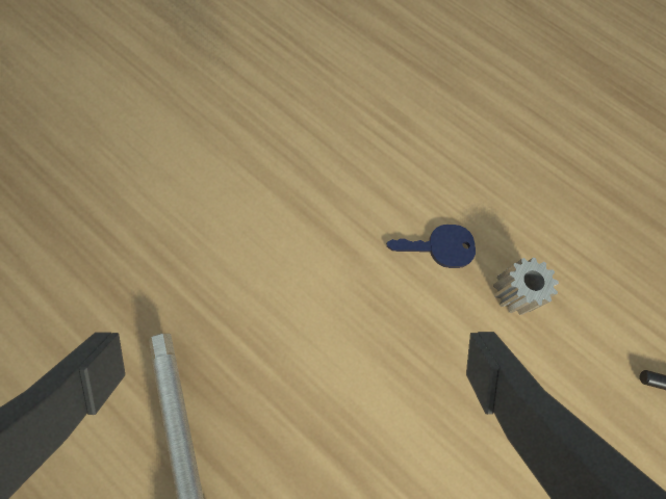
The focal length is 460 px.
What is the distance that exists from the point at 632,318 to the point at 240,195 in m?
0.21

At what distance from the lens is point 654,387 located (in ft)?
0.72

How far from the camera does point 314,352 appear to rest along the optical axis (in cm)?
21.2

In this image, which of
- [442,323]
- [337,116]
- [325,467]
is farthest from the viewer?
[337,116]

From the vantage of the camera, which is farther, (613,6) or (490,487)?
(613,6)

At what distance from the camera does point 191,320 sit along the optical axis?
213mm

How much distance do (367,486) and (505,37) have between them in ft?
0.91

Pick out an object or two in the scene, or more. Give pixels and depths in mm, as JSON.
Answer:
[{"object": "key", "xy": [442, 245], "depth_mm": 234}, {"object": "screwdriver", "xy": [175, 418], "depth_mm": 184}, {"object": "gear", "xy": [516, 288], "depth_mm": 212}]

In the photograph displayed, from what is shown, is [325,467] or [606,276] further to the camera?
[606,276]

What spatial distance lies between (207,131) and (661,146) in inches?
10.52

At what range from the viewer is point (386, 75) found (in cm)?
27.6

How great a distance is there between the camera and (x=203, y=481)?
189 millimetres

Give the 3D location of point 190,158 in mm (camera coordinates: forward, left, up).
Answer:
(244, 76, 49)

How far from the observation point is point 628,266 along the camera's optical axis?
24.2cm

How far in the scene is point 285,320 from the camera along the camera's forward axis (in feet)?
0.71

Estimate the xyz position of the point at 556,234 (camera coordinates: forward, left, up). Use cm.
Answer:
(24.5, -12.0, 0.8)

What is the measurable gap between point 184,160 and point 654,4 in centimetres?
33.7

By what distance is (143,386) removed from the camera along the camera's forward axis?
20.0cm
